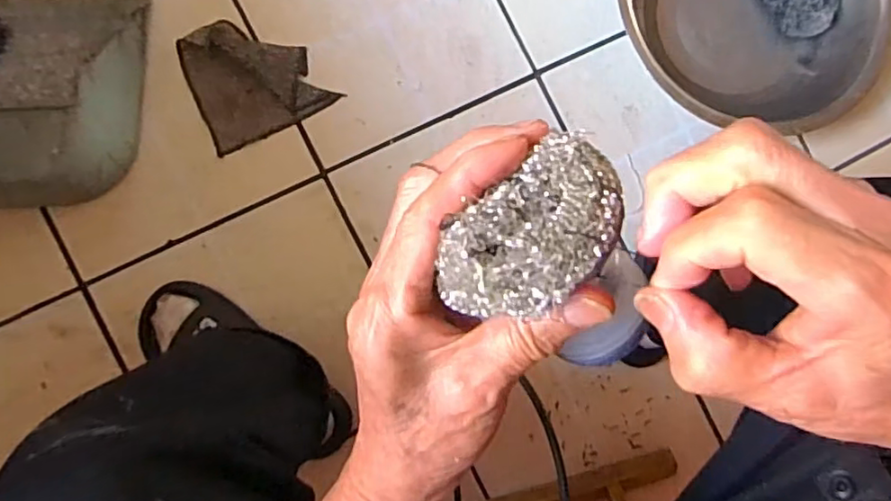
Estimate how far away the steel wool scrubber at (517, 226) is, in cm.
21.2
